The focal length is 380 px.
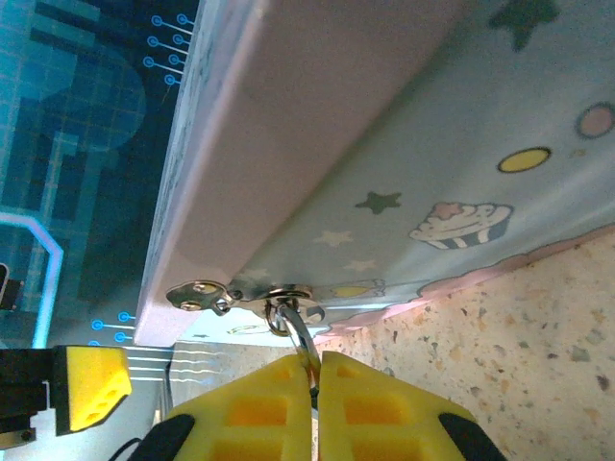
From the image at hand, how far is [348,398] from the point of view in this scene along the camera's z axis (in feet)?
0.231

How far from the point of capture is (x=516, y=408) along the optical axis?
8.0 centimetres

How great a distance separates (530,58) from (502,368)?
2.84 inches

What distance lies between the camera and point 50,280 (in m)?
0.619

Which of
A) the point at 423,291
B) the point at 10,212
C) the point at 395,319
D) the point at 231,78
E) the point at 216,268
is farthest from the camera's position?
the point at 10,212

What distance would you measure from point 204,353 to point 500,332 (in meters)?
0.355

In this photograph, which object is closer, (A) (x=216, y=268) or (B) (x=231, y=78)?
(B) (x=231, y=78)

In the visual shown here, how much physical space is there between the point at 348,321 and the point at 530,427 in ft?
0.193

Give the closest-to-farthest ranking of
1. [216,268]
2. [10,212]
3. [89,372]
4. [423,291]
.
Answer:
[216,268]
[423,291]
[89,372]
[10,212]

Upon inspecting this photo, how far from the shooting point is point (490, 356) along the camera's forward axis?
0.289 feet

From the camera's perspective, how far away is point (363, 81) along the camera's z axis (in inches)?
1.49

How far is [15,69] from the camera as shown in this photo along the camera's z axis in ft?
1.916

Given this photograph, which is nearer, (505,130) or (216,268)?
(505,130)

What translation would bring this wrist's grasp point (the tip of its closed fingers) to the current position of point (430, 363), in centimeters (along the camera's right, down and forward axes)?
(3.3, 0.2, 1.2)

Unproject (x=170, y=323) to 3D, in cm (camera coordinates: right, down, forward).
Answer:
(-4.1, 2.6, 11.1)

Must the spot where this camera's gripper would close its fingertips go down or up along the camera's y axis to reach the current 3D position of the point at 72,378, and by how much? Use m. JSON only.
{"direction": "down", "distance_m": 0.067}

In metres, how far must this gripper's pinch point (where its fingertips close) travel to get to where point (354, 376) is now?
0.017

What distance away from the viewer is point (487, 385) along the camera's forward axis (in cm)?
8.7

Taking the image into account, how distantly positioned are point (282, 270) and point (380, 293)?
31 mm

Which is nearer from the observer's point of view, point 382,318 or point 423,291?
point 423,291

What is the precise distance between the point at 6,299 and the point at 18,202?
42.6 cm

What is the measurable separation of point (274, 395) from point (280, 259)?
2.6 centimetres

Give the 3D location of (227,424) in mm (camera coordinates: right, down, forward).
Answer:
(-14, 33, 64)

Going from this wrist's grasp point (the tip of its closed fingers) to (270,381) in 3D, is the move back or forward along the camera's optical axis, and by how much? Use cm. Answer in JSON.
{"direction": "back", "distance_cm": 1.7}

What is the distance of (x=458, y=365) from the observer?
0.315 feet

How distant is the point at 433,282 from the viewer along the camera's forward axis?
93 mm

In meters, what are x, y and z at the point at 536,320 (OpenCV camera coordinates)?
(0.049, 0.018, 0.080)
